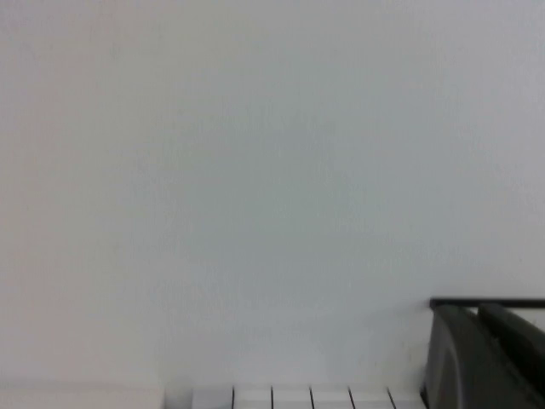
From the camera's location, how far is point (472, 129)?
52.5cm

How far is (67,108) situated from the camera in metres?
0.504

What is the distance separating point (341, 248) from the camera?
563 millimetres

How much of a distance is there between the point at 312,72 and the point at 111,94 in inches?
7.67

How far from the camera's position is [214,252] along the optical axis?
1.839ft

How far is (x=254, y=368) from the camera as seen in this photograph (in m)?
0.615

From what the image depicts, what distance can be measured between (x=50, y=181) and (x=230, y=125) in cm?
19.2

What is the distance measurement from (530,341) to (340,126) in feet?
1.442

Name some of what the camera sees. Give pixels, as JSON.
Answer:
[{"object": "gridded table", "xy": [289, 399]}]

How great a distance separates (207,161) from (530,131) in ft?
1.081

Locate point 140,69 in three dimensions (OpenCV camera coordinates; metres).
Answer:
(-0.120, -0.135, 0.494)

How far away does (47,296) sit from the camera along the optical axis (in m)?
0.570

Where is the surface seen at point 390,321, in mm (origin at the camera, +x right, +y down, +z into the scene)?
(142, 128, 598)

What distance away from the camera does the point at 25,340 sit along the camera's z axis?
58.6cm

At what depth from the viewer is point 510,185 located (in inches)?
21.49
